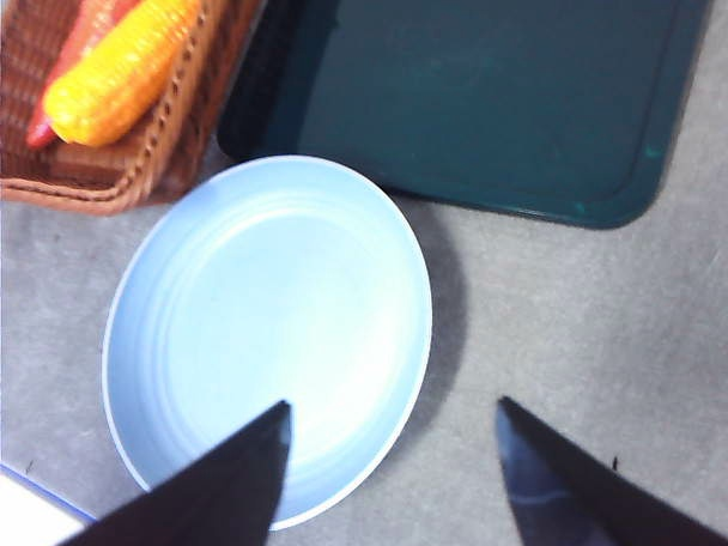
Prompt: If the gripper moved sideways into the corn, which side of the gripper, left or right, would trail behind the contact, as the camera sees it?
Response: right

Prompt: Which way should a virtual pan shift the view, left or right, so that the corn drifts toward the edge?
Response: right

